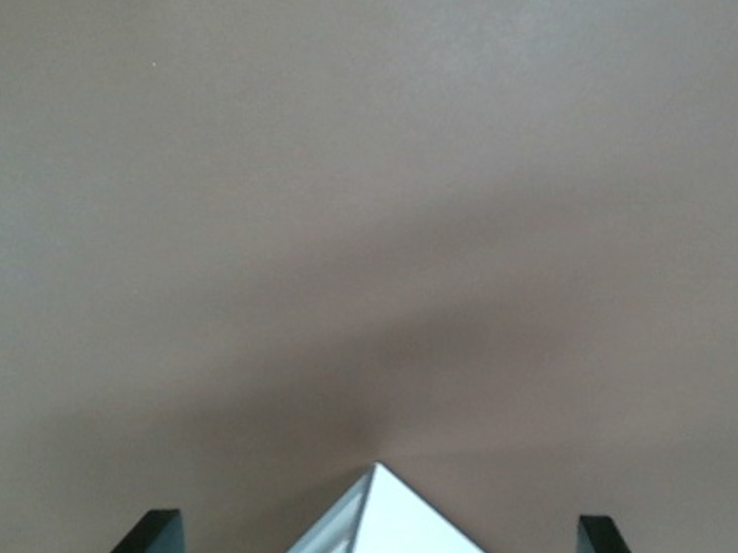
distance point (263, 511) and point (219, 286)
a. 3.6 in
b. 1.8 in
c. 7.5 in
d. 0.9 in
c
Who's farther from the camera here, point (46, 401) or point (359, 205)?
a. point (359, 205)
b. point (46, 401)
b
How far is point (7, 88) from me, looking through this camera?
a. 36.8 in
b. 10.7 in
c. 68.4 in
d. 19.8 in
d
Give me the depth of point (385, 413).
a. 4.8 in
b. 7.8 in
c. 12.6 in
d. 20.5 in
d
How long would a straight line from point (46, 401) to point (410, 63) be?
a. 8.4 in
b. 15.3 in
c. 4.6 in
b
